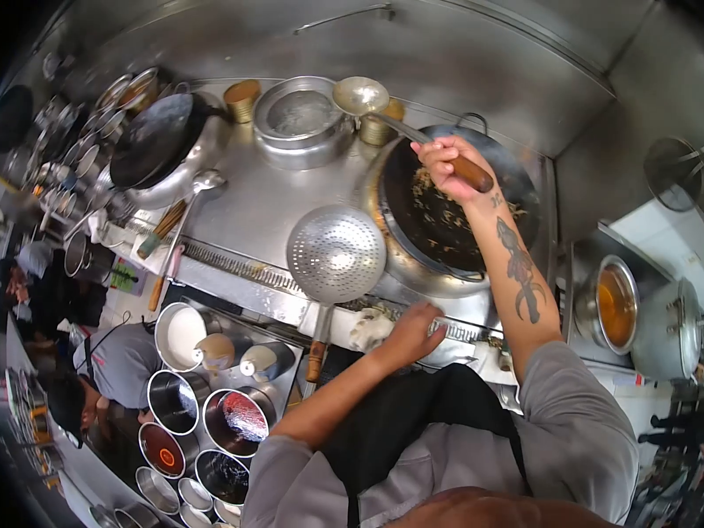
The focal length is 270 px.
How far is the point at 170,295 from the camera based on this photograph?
144.8cm

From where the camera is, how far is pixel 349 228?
0.759 metres

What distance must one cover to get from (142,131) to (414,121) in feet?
3.781

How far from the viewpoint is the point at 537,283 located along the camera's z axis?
31.8 centimetres

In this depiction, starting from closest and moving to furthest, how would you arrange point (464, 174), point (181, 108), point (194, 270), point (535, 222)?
point (464, 174) → point (535, 222) → point (194, 270) → point (181, 108)

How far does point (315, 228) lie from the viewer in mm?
748

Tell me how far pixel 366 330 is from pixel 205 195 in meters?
0.731

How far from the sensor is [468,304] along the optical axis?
1.297 m

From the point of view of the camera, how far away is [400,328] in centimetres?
45.5

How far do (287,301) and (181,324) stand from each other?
1.008ft

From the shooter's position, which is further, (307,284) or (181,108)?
(181,108)

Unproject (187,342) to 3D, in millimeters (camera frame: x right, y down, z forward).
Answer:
(-427, 198, 581)

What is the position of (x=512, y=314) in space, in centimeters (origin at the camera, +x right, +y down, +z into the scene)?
(23.0, 7.3, 33.5)

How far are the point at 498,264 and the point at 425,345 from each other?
18.2 centimetres

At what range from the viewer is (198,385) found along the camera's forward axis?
2.076 feet

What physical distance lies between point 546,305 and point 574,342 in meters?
0.513

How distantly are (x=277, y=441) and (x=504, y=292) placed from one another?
400mm

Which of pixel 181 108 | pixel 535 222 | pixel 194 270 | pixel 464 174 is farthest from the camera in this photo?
pixel 181 108

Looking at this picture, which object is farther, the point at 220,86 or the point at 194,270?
the point at 220,86

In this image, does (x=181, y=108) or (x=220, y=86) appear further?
(x=220, y=86)

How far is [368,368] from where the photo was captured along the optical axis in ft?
1.376

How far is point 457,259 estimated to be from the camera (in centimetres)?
65.3

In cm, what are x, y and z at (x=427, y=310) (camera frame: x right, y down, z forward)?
(13.6, 8.3, 46.9)
